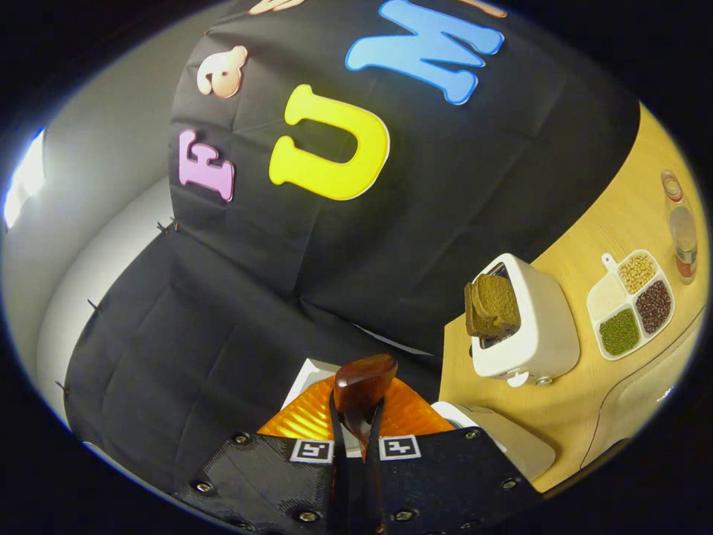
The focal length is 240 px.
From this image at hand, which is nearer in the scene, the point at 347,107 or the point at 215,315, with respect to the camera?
the point at 347,107

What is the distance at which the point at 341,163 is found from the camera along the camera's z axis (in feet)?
1.708

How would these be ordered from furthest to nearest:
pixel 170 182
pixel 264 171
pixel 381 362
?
pixel 170 182 > pixel 264 171 > pixel 381 362

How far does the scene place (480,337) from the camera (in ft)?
1.025

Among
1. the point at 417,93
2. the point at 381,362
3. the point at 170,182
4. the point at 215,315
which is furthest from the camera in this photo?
the point at 215,315

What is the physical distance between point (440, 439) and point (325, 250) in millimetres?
675

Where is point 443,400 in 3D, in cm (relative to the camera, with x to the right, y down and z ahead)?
(23.7, 40.4, 52.6)

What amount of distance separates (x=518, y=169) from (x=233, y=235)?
0.880 metres

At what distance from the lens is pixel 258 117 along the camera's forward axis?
49.1cm

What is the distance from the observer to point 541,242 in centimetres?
46.0

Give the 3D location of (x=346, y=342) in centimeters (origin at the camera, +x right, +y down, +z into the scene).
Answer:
(-3.7, 31.7, 86.1)

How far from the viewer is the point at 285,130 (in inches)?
19.75

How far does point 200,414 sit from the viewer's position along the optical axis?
0.674 meters

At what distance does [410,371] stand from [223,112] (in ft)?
4.020

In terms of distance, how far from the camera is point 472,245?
54.6 cm

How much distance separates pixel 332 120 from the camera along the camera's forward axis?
1.471ft

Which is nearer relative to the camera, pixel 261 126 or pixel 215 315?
pixel 261 126

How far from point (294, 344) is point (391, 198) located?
0.735m

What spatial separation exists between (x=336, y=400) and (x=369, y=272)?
0.618 m

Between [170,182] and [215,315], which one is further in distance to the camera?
[215,315]

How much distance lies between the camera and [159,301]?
83.5cm

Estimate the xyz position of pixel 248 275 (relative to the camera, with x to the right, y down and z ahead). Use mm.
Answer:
(-405, 32, 838)

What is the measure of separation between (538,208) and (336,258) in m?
0.575
